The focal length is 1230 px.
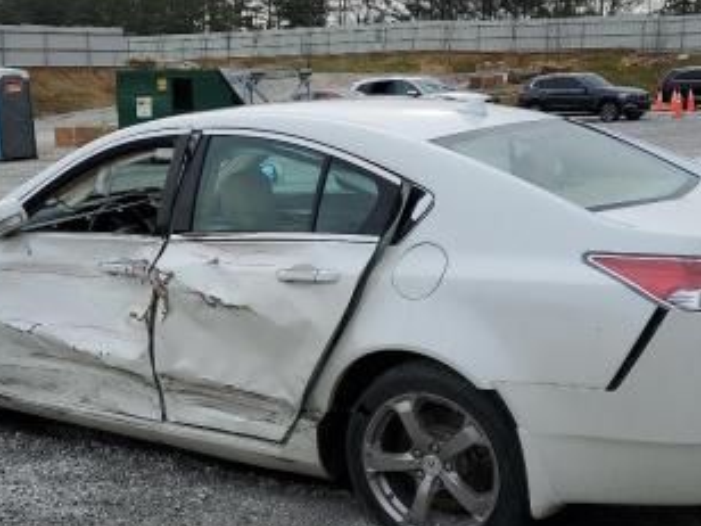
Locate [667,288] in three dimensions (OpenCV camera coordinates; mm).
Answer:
(955, 78, 3790)

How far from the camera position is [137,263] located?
16.3ft

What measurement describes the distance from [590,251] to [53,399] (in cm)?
254

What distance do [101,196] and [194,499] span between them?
4.66ft

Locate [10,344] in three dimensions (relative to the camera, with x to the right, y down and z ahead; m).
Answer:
(-1.52, 0.36, 5.41)

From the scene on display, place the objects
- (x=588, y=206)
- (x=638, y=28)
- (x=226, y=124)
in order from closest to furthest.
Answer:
1. (x=588, y=206)
2. (x=226, y=124)
3. (x=638, y=28)

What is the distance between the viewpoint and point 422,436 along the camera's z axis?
13.9 ft

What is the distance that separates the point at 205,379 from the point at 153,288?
1.44 ft

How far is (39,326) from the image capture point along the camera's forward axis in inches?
207

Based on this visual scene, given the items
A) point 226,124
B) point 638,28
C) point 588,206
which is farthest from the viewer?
point 638,28

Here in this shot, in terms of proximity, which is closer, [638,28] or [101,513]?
[101,513]

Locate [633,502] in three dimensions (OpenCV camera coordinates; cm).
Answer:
(90, 76, 396)

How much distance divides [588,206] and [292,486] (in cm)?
167

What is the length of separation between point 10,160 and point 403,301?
2494 cm

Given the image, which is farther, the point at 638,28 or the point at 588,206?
the point at 638,28

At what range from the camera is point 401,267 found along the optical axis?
4240 millimetres

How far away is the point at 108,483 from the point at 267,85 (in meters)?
26.0

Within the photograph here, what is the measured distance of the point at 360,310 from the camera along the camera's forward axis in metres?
4.29

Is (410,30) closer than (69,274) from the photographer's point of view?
No

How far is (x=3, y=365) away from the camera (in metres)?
5.46

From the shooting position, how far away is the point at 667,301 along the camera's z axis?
3.76m

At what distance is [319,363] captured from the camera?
172 inches

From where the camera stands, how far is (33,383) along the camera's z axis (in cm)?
536
